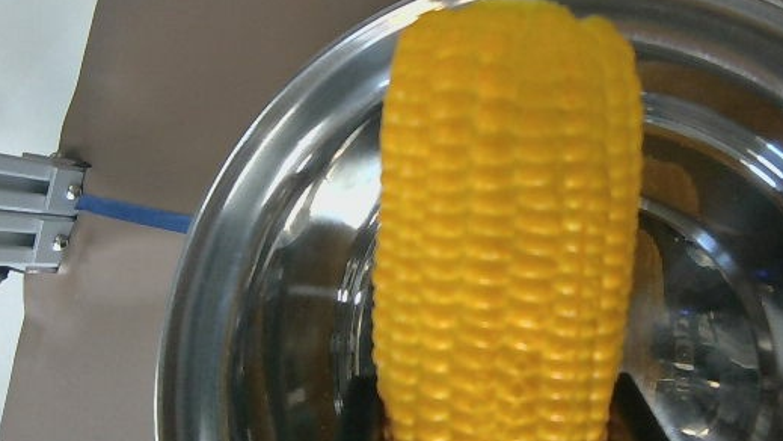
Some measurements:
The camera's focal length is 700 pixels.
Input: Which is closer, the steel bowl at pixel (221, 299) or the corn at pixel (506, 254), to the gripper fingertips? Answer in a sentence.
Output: Of the steel bowl at pixel (221, 299) and the corn at pixel (506, 254), the one with less distance to the fingertips is the corn.
